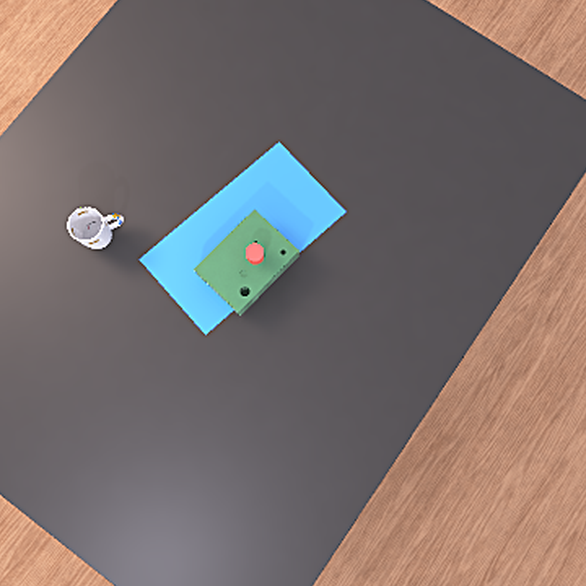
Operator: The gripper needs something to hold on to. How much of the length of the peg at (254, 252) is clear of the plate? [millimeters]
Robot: 26
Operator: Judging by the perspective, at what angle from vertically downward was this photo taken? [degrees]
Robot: 11
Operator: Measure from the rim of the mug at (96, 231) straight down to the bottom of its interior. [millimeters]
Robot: 67
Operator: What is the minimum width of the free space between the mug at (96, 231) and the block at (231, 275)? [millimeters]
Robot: 184
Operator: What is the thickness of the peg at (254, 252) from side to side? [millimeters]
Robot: 37
